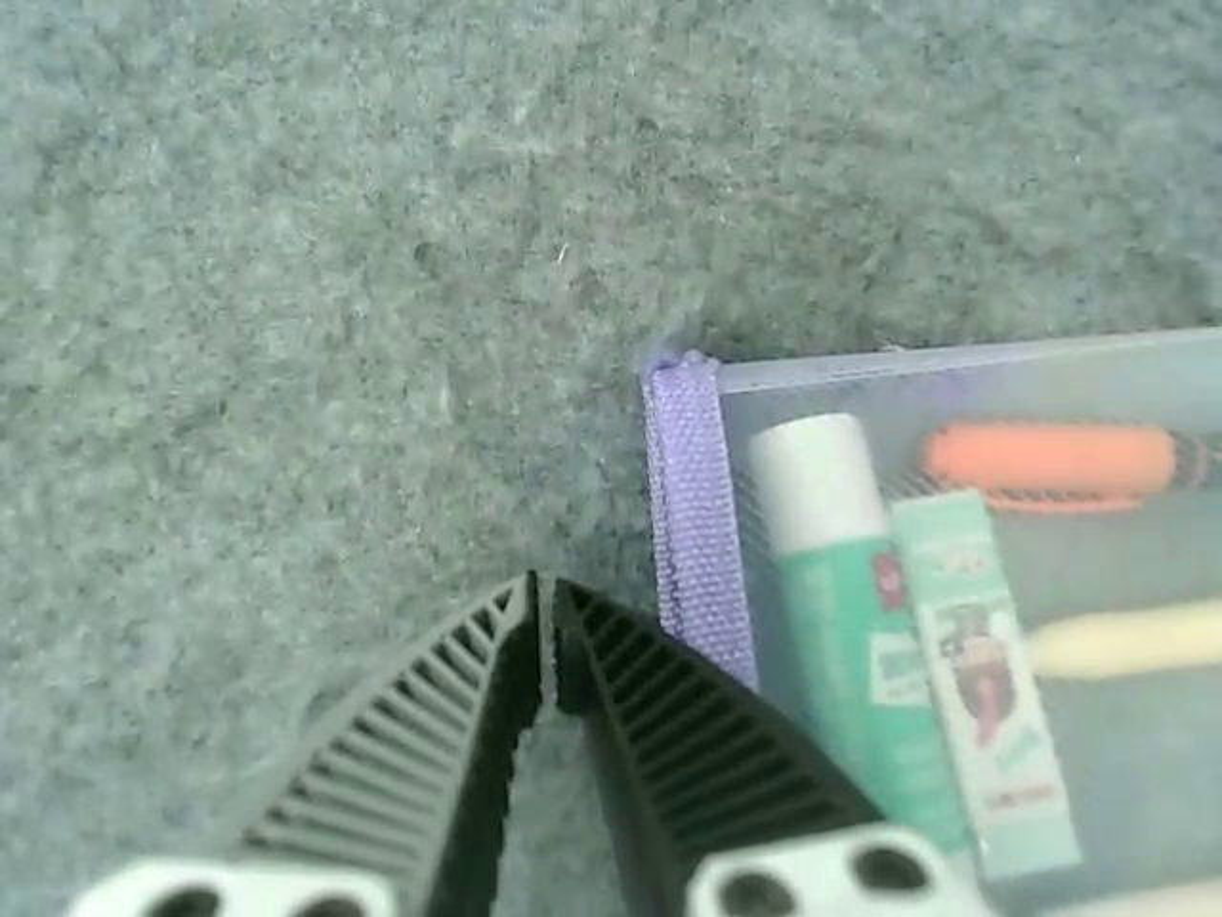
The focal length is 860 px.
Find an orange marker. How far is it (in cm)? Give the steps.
Pixel: (1028, 467)
Endpoints: (1073, 425), (1073, 511)
Apparent size = 511 - 425 = 86 px
Actual size ≈ 1.6 cm
Depth = focal length × actual size / apparent size = 860 × 1.6 / 86 = 16.0 cm
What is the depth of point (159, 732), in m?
0.14
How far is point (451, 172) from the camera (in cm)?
17.4
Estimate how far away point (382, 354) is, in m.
0.16
